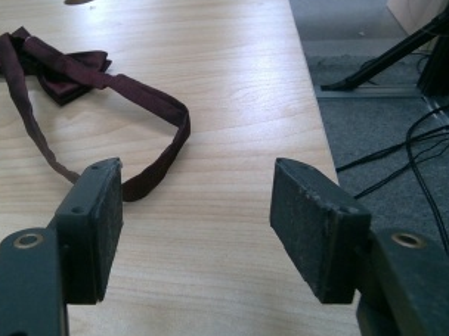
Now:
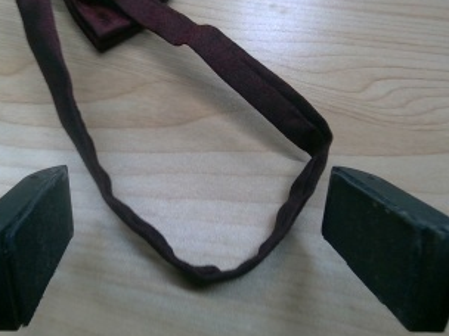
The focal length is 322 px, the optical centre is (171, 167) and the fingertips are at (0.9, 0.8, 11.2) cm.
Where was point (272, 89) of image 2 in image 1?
[155, 97]
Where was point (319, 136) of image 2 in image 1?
[182, 114]
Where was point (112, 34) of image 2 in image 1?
[67, 93]
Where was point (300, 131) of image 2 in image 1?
[173, 115]
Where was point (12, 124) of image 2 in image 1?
[3, 149]
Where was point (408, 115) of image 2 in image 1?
[258, 103]
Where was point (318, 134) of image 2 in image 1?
[181, 113]
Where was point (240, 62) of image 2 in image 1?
[136, 87]
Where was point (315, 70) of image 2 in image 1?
[197, 91]
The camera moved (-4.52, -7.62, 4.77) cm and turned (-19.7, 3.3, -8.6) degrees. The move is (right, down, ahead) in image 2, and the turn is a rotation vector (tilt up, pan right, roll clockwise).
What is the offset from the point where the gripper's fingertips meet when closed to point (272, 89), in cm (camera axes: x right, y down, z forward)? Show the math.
Match in image 1: (155, 97)
Lens distortion: small
Without the rotation = (155, 97) rotated by (19.7, -3.3, 8.6) degrees = (154, -38)
Disparity in y = -38 - 89 = -127 px
Pixels from centre = -38 - 167 = -205 px
Depth = (focal length · move down - pixels from centre · move ahead) / disparity = (322 · (-7.62) - (-205) · 4.77) / (-127) = (-2453.64 - (-977.85)) / (-127) = -1475.79 / (-127) = 11.6 cm
Right of the camera = (x - centre x) · depth / focal length = (272 - 171) · 11.6 / 322 = 3.6 cm
Down from the camera = (y - centre y) · depth / focal length = (89 - 167) · 11.6 / 322 = -2.8 cm
Offset = (right, down, depth) - fingertips = (3.6, -2.8, 11.6) - (0.9, 0.8, 11.2) = (2.7, -3.6, 0.4) cm
Would the fingertips close on that exact spot? no
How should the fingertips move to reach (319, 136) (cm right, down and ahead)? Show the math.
Match in image 1: (182, 114)
Lens distortion: small
Without the rotation = (182, 114) rotated by (19.7, -3.3, 8.6) degrees = (181, -10)
Disparity in y = -10 - 136 = -146 px
Pixels from centre = -10 - 167 = -177 px
Depth = (focal length · move down - pixels from centre · move ahead) / disparity = (322 · (-7.62) - (-177) · 4.77) / (-146) = (-2453.64 - (-844.29)) / (-146) = -1609.35 / (-146) = 11.0 cm
Right of the camera = (x - centre x) · depth / focal length = (319 - 171) · 11.0 / 322 = 5.1 cm
Down from the camera = (y - centre y) · depth / focal length = (136 - 167) · 11.0 / 322 = -1.1 cm
Offset = (right, down, depth) - fingertips = (5.1, -1.1, 11.0) - (0.9, 0.8, 11.2) = (4.2, -1.9, -0.2) cm
Would the fingertips close on that exact spot? no
